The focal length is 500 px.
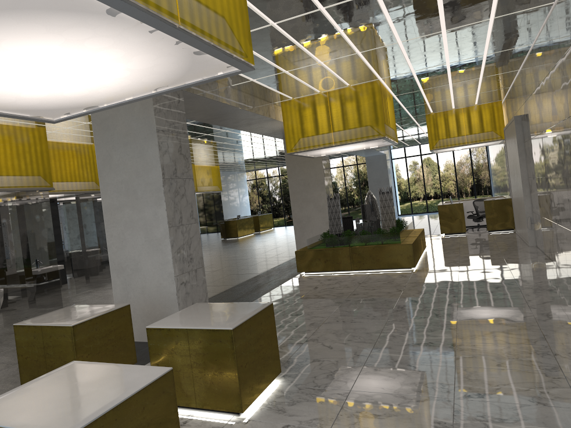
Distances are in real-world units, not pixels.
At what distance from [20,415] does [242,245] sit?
93.7ft

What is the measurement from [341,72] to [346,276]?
6267 millimetres

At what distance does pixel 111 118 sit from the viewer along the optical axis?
32.8ft

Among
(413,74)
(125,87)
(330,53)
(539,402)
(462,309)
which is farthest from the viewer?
(413,74)

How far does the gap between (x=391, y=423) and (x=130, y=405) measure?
325 centimetres

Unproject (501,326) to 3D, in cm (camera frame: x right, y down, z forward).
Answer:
(362, 196, 982)

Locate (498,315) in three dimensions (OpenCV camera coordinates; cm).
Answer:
(384, 191, 1055)

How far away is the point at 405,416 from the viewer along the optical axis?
6190 mm

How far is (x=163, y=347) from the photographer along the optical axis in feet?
21.0

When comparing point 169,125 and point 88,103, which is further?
point 169,125

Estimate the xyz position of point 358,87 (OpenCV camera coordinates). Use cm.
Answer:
(216, -389, 1637)

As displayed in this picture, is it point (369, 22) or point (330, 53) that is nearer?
point (369, 22)

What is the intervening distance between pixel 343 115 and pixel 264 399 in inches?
450

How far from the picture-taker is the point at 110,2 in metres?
3.20

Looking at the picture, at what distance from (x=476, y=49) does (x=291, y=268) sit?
9.34m

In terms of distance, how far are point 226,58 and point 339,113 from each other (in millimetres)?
11887

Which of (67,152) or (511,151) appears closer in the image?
(67,152)

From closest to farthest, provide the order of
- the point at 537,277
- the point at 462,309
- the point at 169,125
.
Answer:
the point at 169,125
the point at 462,309
the point at 537,277

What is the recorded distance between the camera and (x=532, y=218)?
1974cm

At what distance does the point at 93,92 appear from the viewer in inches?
213

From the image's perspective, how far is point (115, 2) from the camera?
10.6 feet

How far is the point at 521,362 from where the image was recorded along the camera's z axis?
7905 millimetres

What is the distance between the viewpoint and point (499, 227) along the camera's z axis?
25.6 metres
